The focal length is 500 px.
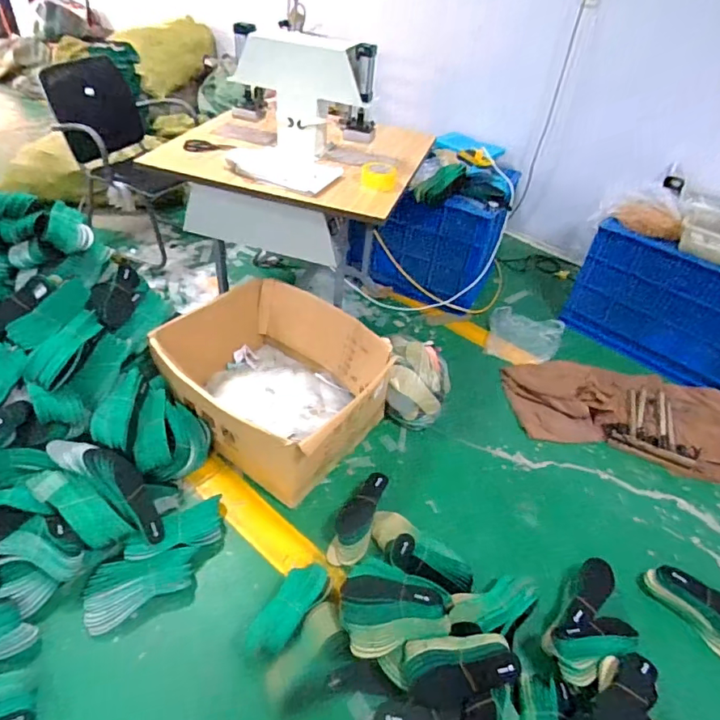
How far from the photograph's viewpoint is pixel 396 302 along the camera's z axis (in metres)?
2.852

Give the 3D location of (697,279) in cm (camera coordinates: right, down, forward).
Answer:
(165.2, -39.4, 243.1)

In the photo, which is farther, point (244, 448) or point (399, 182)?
point (399, 182)

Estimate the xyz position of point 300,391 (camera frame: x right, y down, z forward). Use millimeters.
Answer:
(-243, 131, 2033)

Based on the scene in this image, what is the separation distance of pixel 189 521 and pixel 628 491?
1.538m

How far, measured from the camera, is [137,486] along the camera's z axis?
148.5 cm

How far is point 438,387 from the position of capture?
1.944 m

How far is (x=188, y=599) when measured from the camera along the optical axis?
142.5 cm

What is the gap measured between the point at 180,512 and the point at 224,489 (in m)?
0.155

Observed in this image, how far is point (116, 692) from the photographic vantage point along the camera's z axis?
4.126 feet

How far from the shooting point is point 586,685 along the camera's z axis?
1.242m

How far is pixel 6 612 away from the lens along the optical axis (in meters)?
1.316

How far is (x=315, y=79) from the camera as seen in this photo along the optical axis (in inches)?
73.56

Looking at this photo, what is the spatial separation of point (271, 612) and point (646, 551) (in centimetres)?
136.3

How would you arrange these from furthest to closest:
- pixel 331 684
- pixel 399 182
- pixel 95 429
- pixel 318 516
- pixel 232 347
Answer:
pixel 232 347
pixel 399 182
pixel 318 516
pixel 95 429
pixel 331 684

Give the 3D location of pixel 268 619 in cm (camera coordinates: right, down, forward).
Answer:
(-23.9, 68.0, 130.3)

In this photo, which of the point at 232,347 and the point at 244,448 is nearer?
the point at 244,448

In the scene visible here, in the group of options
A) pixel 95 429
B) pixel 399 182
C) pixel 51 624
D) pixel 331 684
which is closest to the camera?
pixel 331 684

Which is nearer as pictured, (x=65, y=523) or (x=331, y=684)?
(x=331, y=684)

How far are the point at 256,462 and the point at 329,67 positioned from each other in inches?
56.83

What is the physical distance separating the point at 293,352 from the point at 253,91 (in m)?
1.081

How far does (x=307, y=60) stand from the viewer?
6.056 ft
